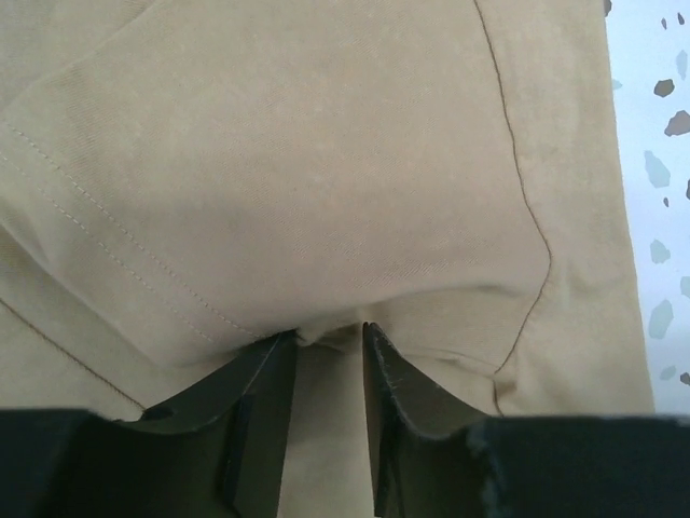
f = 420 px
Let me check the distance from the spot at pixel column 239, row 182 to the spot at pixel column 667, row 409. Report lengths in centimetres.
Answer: 24.3
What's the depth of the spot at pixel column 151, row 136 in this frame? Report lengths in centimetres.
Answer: 13.0
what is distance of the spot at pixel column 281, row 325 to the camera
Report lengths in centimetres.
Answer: 13.4
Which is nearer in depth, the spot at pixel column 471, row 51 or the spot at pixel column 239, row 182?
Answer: spot at pixel column 239, row 182
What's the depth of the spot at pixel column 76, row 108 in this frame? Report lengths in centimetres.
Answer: 12.4
